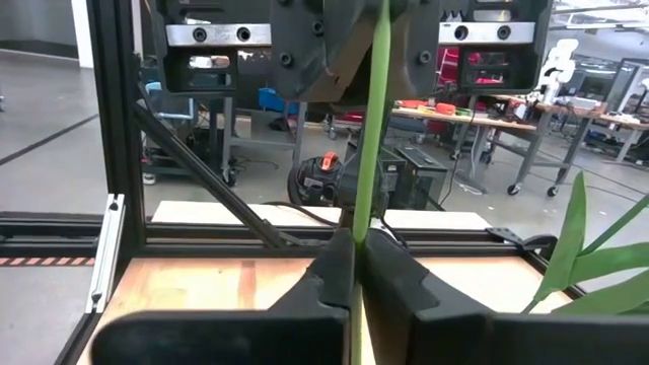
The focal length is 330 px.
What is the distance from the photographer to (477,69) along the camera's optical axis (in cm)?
16.9

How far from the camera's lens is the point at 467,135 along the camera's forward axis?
13.407 ft

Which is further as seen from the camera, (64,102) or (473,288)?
(64,102)

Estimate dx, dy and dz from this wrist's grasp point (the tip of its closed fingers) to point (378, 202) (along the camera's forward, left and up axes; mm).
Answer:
(445, -79, -12)

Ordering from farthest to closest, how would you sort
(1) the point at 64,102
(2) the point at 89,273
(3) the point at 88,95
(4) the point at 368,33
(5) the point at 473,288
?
(3) the point at 88,95 → (1) the point at 64,102 → (5) the point at 473,288 → (2) the point at 89,273 → (4) the point at 368,33

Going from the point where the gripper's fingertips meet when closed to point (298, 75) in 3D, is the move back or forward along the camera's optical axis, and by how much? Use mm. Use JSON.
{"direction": "forward", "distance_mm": 32}

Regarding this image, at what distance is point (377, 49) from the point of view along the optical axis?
0.090m

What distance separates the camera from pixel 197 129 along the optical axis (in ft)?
9.029

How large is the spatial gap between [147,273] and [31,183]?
250.8 cm

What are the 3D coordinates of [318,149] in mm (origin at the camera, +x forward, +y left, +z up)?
(3396, 73, 359)

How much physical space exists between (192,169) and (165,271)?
0.157 m

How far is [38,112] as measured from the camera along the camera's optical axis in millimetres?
3499

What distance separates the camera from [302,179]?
178.0 centimetres

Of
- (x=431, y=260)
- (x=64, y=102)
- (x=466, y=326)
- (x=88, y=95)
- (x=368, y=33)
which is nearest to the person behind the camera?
(x=466, y=326)

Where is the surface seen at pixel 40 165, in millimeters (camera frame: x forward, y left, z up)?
(2475, 2187, 141)

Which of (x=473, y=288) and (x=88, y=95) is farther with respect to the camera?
(x=88, y=95)

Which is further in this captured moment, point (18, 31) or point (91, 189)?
point (18, 31)

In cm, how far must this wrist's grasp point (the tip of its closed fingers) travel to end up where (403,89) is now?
6.4

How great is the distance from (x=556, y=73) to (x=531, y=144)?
68.9 cm

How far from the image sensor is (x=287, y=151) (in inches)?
136.95

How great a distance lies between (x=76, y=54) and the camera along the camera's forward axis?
173.12 inches

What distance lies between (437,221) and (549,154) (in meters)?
3.846

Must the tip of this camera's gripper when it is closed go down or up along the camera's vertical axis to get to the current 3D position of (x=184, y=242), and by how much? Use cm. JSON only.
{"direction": "down", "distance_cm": 7.4}

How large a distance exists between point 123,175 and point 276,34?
0.396 meters

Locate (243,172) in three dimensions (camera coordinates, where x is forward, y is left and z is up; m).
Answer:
(2.849, 0.714, 0.099)

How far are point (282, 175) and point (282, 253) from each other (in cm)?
240.3

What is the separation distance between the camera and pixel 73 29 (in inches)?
167.45
